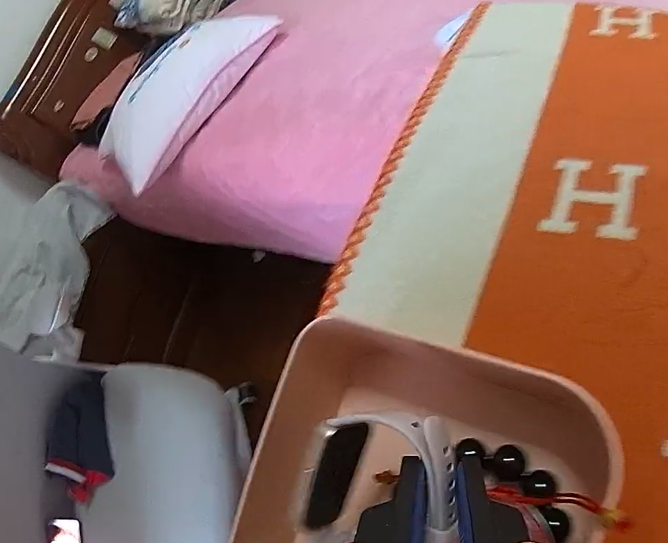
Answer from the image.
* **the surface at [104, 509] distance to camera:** 23 in.
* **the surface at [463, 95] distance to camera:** 10 in.
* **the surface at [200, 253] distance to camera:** 53 in.
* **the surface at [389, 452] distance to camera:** 7 in.
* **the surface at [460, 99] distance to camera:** 10 in.
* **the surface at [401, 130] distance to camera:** 10 in.
